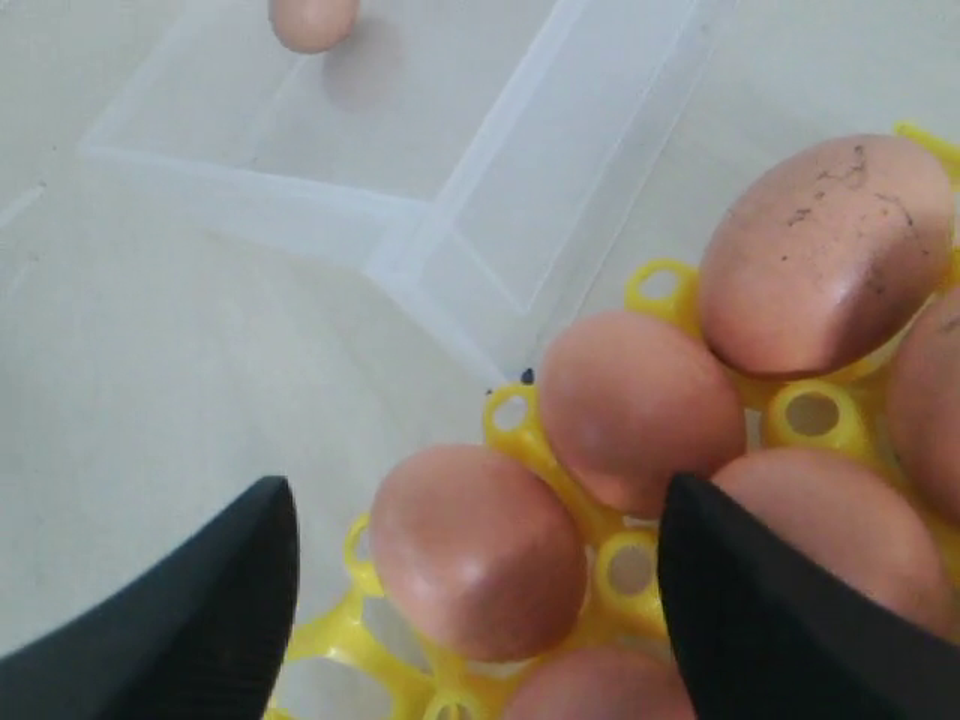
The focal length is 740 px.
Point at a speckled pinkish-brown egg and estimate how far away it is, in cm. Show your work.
Position in the image: (477, 548)
Opposite edges: (399, 465), (557, 640)
Span in pixels = √((557 - 399)² + (640 - 465)²) = 236 px
Physical span ≈ 4.9 cm
Distance = focal length × physical span / span in pixels = 740 × 4.9 / 236 = 15.4 cm
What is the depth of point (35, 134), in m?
0.55
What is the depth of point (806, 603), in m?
0.08
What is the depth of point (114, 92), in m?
0.52
